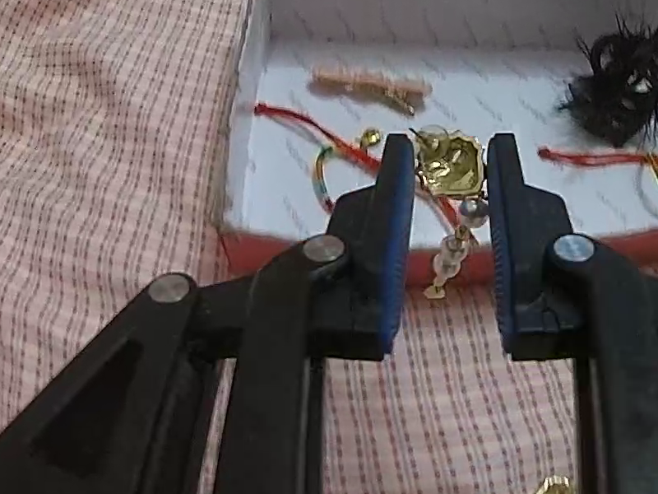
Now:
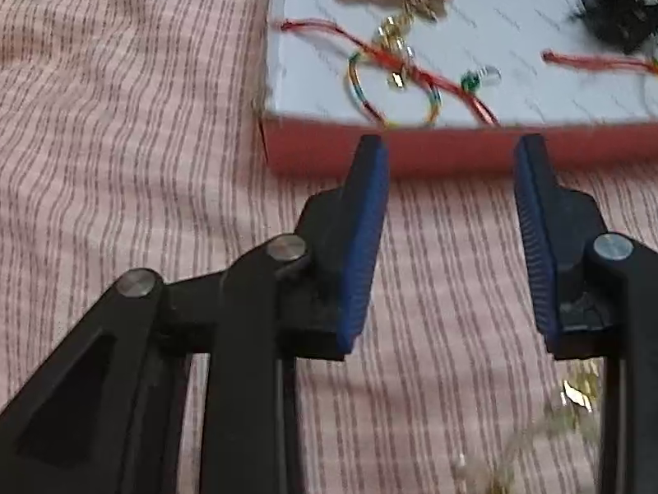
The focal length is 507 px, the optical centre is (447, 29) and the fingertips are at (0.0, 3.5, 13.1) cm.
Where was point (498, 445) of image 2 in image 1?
out of view
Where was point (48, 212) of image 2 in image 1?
[14, 299]
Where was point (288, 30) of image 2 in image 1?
[262, 113]
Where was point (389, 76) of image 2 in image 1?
[362, 175]
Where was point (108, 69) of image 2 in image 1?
[77, 154]
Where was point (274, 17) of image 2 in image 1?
[244, 107]
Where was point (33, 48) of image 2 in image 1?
[4, 123]
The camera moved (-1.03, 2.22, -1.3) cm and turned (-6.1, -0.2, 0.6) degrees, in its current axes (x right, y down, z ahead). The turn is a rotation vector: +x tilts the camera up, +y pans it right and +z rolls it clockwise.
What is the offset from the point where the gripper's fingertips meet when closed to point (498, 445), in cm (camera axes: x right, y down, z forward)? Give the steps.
Match in image 1: out of view, so can't triangulate
Depth by eye: about 13.5 cm
Right of the camera: about 1.8 cm
Down from the camera: about 14.9 cm
From the fingertips = (right, down, depth) - fingertips = (1.8, 14.9, 13.5) - (0.0, 3.5, 13.1) = (1.8, 11.4, 0.4) cm
Between the fingers? no
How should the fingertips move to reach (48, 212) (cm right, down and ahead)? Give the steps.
Match in image 1: (14, 299)
Lens distortion: too large to triangulate
Depth by eye: about 14.8 cm
Right of the camera: about -16.2 cm
Down from the camera: about 7.4 cm
From the fingertips = (right, down, depth) - fingertips = (-16.2, 7.4, 14.8) - (0.0, 3.5, 13.1) = (-16.2, 3.9, 1.7) cm
Between the fingers? no
